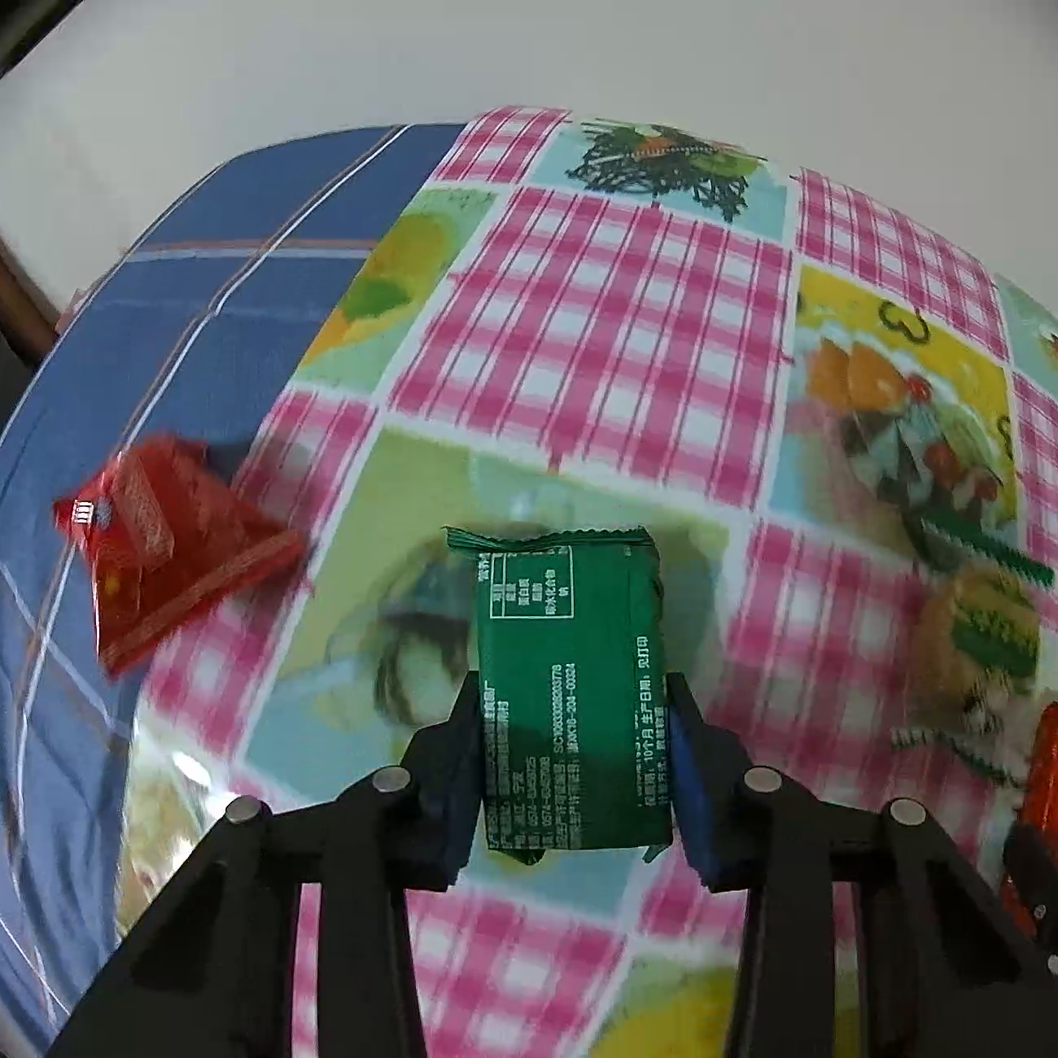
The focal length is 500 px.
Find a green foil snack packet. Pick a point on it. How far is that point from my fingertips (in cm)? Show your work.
Where the fingertips would meet: pixel (569, 689), depth ≈ 13.1 cm
Green foil snack packet: pixel (574, 652), depth ≈ 10.5 cm
Ahead = object depth - fingertip depth = 10.5 - 13.1 = -2.6 cm
Right of the fingertips ≈ 0.1 cm
Down from the fingertips ≈ -1.5 cm
Distance = √(ahead² + right² + down²) = √((-2.6)² + 0.1² + (-1.5)²) = 3.0 cm
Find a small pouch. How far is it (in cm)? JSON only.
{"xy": [159, 554], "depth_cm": 10.5}
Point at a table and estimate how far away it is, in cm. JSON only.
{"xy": [614, 326], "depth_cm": 15.9}
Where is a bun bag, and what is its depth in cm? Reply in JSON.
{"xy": [981, 644], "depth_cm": 11.0}
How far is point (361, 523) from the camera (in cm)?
14.3
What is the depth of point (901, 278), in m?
0.165
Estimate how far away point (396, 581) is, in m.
0.138
